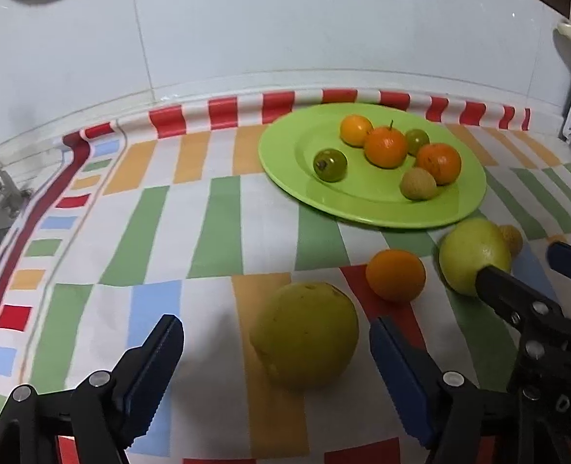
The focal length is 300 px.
how far away is the yellow-green fruit seen at (305, 334) from the camera in this shot
A rough figure will do. Reply in plain English.

The range from the camera to the yellow-green fruit seen at (305, 334) is 11 cm.

What's the distance between the green plate seen at (281, 144) and the small tan fruit seen at (512, 237)? A rough figure will do. Reply in plain English.

A straight line from the green plate seen at (281, 144) to the small tan fruit seen at (512, 237) would be 22 cm long.

I want to know how far the small tan fruit seen at (512, 237) is from the camera. A rough figure will do. Reply in plain English.

The camera is separated from the small tan fruit seen at (512, 237) by 17 cm.

At what distance from the camera does the green apple seen at (473, 253) appear? A rough figure will do. Reply in plain English.

Relative to the camera, the green apple seen at (473, 253) sits at a depth of 15 cm.

Going by depth from the camera, is the green plate seen at (281, 144) the nearer one relative to the spot at (275, 319)?

no

From the viewpoint of this shot, is the spot at (262, 295) under 30 cm away?

yes

